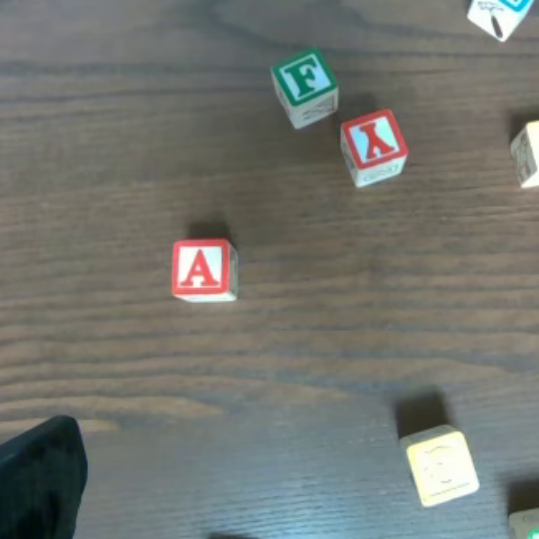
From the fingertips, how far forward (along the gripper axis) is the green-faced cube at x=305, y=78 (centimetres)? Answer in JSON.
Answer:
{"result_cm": 25.2}
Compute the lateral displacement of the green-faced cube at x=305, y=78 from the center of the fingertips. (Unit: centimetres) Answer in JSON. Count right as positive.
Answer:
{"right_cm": -1.9}
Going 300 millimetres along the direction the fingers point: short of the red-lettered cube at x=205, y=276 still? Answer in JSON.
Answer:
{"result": false}
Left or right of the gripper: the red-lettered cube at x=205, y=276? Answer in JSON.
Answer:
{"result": "left"}
